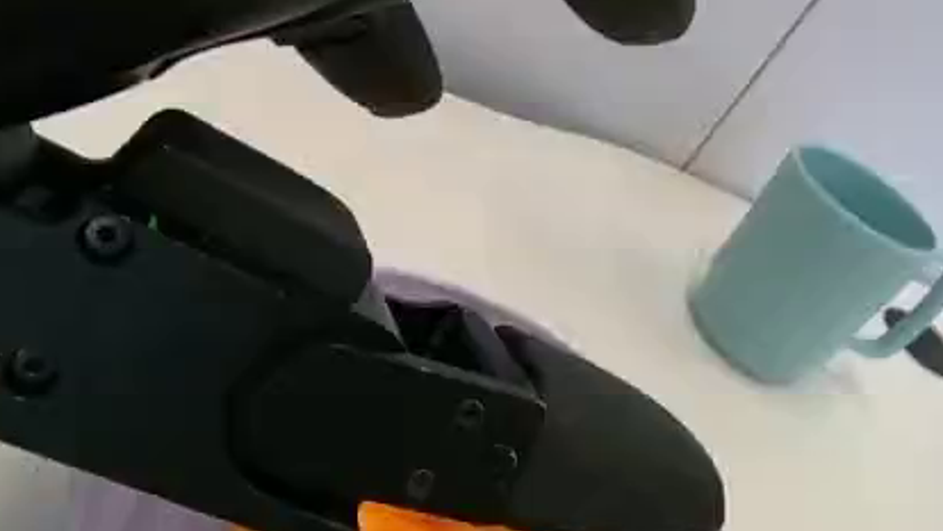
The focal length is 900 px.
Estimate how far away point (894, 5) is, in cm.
49.0
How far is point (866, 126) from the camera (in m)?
0.542
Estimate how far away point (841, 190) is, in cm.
42.7
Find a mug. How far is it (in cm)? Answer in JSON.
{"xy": [827, 244], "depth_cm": 37.6}
